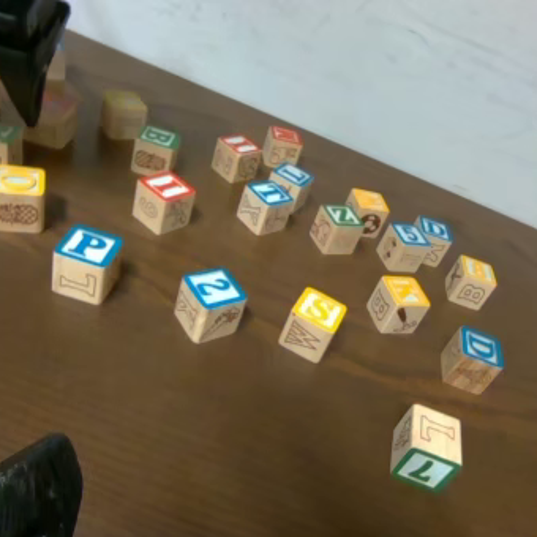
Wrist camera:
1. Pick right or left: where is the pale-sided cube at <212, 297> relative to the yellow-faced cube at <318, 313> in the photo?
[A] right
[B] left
[B] left
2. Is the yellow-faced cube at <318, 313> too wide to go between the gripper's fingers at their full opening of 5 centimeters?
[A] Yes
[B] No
[B] No
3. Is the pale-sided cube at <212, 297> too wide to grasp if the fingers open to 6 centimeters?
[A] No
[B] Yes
[A] No
